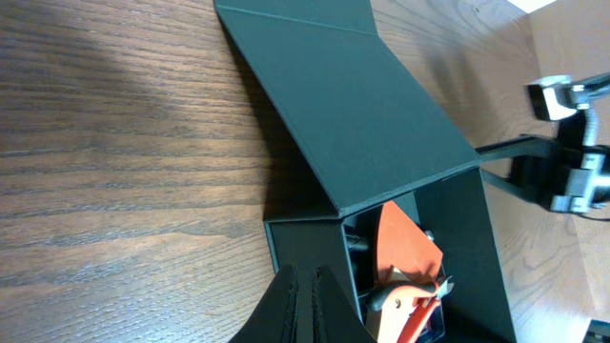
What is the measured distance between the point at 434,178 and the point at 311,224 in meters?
0.11

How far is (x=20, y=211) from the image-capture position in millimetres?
149

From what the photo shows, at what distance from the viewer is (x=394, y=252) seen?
0.27 meters

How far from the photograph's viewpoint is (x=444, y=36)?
0.47 m

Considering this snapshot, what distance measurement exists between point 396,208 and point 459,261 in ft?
0.34

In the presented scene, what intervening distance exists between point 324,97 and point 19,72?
175 mm

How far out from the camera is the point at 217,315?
20.1 centimetres

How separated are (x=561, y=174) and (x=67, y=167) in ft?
1.29

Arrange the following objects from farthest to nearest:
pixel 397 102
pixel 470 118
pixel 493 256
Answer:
pixel 470 118 > pixel 493 256 > pixel 397 102

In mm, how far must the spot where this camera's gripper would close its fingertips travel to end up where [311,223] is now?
97

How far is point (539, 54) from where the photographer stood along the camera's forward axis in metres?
0.80

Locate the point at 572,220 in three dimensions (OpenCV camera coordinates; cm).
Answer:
(68.1, 12.5, 78.7)

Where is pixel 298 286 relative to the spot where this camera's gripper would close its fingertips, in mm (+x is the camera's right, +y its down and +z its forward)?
(-5, 47, 122)

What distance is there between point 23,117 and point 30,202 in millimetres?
43

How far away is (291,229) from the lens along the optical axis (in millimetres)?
210

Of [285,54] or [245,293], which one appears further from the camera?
[285,54]

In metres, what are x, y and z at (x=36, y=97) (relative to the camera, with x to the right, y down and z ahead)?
(-0.141, -0.039, 0.160)

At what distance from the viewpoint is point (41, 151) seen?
158mm

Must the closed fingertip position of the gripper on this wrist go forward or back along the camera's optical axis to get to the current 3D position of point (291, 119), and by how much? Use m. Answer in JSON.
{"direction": "forward", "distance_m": 0.102}

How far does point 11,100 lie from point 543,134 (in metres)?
0.92

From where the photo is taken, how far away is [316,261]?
0.641 ft

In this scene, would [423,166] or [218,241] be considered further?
[423,166]

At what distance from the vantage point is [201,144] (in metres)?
0.21

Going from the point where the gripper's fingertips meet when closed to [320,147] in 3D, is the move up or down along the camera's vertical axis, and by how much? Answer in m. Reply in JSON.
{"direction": "up", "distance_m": 0.049}

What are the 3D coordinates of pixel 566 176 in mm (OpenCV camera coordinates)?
(243, 4, 288)

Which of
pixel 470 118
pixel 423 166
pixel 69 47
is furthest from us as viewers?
pixel 470 118

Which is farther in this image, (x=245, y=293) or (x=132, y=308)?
(x=245, y=293)
